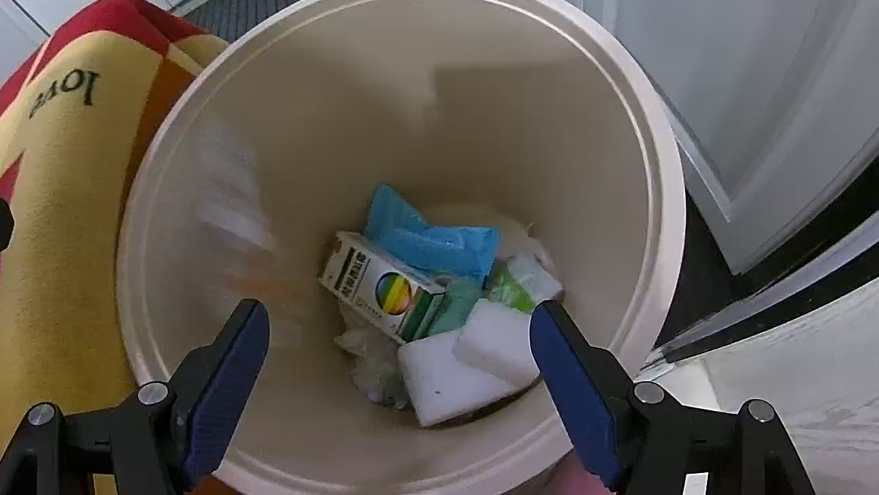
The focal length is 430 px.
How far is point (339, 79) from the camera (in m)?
0.27
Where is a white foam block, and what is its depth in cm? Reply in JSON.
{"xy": [494, 343], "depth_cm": 25.5}
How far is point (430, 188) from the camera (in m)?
0.39
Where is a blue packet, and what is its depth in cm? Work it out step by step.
Location: (398, 228)
Edges: (368, 213), (491, 263)
Size in pixels = sqrt((491 - 368)^2 + (263 - 213)^2) = 133 px
Real size: about 12.0 cm
Depth = focal length * real size / size in pixels = 430 * 12.0 / 133 = 38.8 cm
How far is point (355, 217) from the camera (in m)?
0.39
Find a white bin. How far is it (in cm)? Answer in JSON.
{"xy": [444, 85], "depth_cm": 27.2}
